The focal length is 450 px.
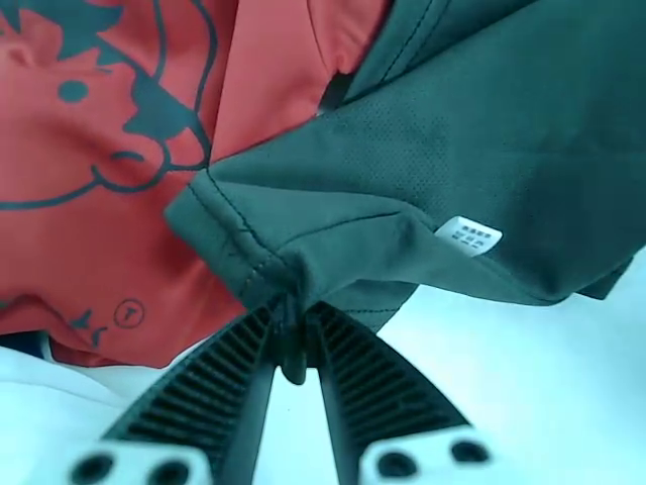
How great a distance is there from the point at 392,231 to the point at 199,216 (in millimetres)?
64

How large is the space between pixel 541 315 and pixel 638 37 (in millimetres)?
104

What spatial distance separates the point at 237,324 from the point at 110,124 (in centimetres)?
9.3

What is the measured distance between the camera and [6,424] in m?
0.177

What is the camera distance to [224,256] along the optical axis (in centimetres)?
14.9

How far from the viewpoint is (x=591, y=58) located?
6.12 inches

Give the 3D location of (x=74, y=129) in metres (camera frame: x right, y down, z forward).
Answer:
(-0.085, -0.038, 0.155)

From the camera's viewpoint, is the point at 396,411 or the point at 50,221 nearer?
the point at 396,411

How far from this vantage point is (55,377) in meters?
0.194

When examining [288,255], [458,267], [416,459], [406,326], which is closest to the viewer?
[416,459]

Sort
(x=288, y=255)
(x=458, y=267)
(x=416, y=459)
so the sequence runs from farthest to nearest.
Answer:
(x=458, y=267) > (x=288, y=255) > (x=416, y=459)

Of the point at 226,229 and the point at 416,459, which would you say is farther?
the point at 226,229

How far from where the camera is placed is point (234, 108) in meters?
0.150

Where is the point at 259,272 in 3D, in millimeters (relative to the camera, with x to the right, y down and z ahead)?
(-20, 9, 142)

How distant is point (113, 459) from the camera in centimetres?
7.2

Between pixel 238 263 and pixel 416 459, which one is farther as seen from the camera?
pixel 238 263

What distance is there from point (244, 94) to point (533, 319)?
0.459 ft

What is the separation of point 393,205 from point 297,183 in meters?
0.034

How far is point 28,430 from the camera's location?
0.599ft

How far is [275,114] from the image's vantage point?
0.154 metres

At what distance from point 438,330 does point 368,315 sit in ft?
0.122

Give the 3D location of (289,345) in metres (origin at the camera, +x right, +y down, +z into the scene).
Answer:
(-0.010, 0.028, 0.126)

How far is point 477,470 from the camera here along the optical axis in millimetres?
71
